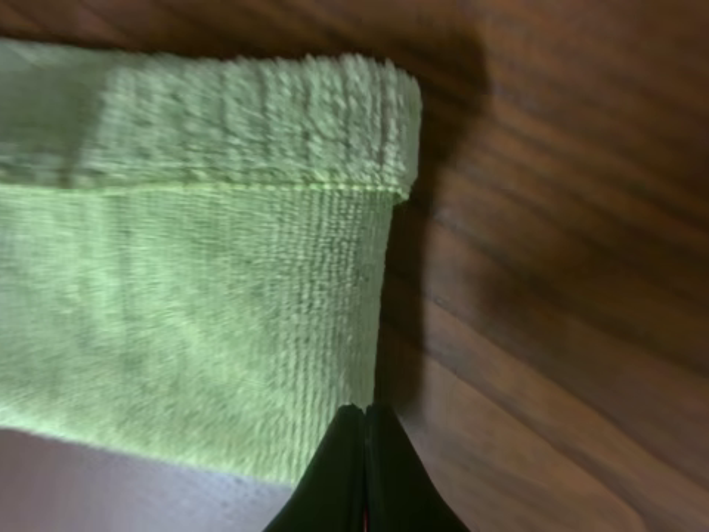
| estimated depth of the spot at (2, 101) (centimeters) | 14.0 |
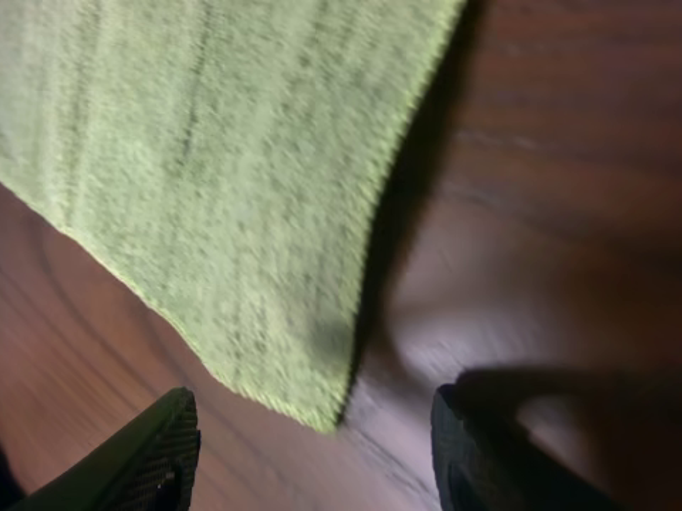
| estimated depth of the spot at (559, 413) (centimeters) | 8.4 |
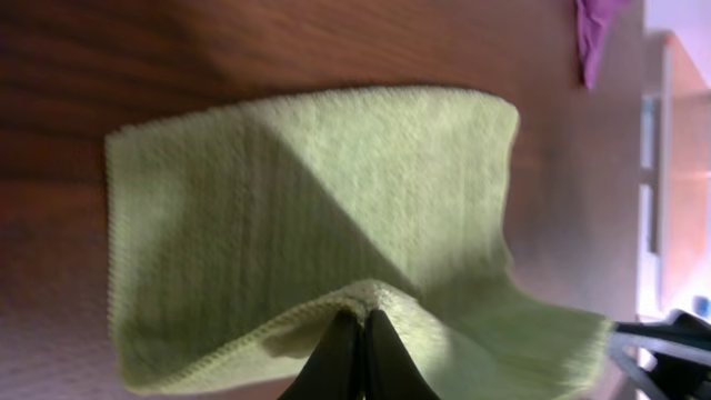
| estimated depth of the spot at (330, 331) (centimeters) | 7.9 |
